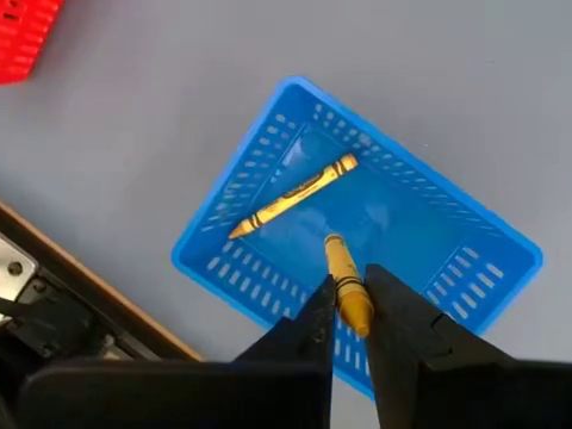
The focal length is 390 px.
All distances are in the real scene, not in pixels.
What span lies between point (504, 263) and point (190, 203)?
0.19 meters

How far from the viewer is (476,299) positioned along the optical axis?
0.664ft

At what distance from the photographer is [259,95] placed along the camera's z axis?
0.24 meters

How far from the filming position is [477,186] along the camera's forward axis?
0.23 meters

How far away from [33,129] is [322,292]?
9.83 inches

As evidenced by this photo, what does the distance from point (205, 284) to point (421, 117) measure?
0.16 metres

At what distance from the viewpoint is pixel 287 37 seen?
0.23 metres

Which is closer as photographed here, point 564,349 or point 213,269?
point 213,269

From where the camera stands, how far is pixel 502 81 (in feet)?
0.73

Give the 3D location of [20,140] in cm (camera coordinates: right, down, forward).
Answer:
(-17.3, -4.9, 25.5)

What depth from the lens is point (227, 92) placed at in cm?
23.7

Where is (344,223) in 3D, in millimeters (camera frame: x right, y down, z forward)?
(37, 6, 243)

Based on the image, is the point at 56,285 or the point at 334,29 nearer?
the point at 334,29

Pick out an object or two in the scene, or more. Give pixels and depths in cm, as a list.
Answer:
- blue tray (354, 238): 24.5 cm

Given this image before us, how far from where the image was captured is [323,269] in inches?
9.89

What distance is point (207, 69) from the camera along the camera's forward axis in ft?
0.77

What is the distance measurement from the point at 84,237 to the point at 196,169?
0.09 meters

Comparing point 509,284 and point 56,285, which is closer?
point 509,284
